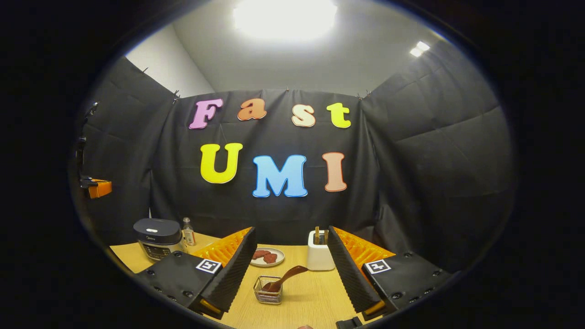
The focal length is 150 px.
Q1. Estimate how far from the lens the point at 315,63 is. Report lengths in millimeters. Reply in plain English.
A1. The z-distance from the camera to the point at 315,63 is 1918mm.

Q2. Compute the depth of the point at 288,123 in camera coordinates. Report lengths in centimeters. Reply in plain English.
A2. From where the picture was taken, the point at 288,123 is about 109.0cm away.

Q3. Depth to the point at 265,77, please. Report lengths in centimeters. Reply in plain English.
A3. The depth of the point at 265,77 is 241.4cm.

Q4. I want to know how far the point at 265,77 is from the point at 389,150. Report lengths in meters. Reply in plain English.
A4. Measured point to point, the point at 265,77 and the point at 389,150 are 2.766m apart.

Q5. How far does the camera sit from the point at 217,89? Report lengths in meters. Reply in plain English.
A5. Along the camera's viewing axis, the point at 217,89 is 2.770m out.

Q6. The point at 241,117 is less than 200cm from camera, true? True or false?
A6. true

